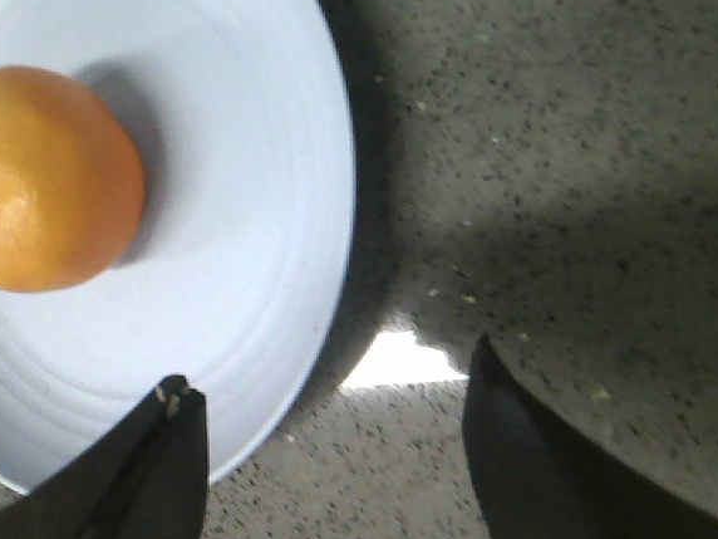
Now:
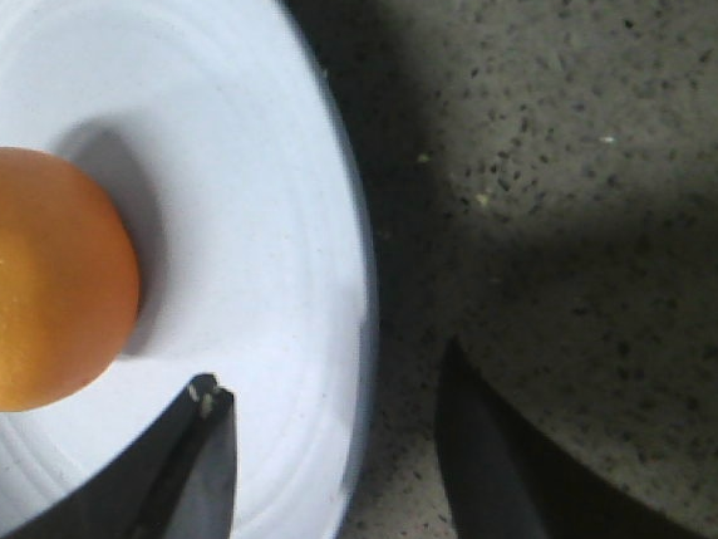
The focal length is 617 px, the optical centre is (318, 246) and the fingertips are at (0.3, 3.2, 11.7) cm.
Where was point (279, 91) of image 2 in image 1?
[274, 28]
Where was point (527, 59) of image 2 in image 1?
[450, 6]
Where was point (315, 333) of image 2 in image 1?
[296, 216]
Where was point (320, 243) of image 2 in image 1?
[302, 144]
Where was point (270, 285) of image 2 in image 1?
[258, 185]
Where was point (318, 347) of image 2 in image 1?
[298, 226]
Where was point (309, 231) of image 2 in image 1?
[293, 137]
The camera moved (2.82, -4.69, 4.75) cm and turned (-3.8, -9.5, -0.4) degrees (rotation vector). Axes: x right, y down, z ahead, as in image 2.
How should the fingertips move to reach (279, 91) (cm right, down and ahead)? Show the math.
Same point in image 1: (274, 28)
Lens distortion: small
With the camera's turn undone = (274, 28) rotated by (3.8, 9.5, 0.4) degrees = (378, -20)
Disparity in y = -20 - 91 = -111 px
Pixels from centre = -20 - 246 = -266 px
Depth = (focal length * move down - pixels from centre * move ahead) / disparity = (617 * (-4.69) - (-266) * 4.75) / (-111) = (-2893.73 - (-1263.5)) / (-111) = -1630.23 / (-111) = 14.7 cm
Right of the camera = (x - centre x) * depth / focal length = (279 - 318) * 14.7 / 617 = -0.9 cm
Down from the camera = (y - centre y) * depth / focal length = (91 - 246) * 14.7 / 617 = -3.7 cm
From the fingertips = (right, down, depth) - fingertips = (-0.9, -3.7, 14.7) - (0.3, 3.2, 11.7) = (-1.2, -6.9, 3.0) cm
Between the fingers? no
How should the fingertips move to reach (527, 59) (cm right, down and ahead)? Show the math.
Same point in image 1: (450, 6)
Lens distortion: small
With the camera's turn undone = (450, 6) rotated by (3.8, 9.5, 0.4) degrees = (570, -55)
Disparity in y = -55 - 59 = -114 px
Pixels from centre = -55 - 246 = -301 px
Depth = (focal length * move down - pixels from centre * move ahead) / disparity = (617 * (-4.69) - (-301) * 4.75) / (-114) = (-2893.73 - (-1429.75)) / (-114) = -1463.98 / (-114) = 12.8 cm
Right of the camera = (x - centre x) * depth / focal length = (527 - 318) * 12.8 / 617 = 4.3 cm
Down from the camera = (y - centre y) * depth / focal length = (59 - 246) * 12.8 / 617 = -3.9 cm
From the fingertips = (right, down, depth) - fingertips = (4.3, -3.9, 12.8) - (0.3, 3.2, 11.7) = (4.0, -7.1, 1.1) cm
Between the fingers? no
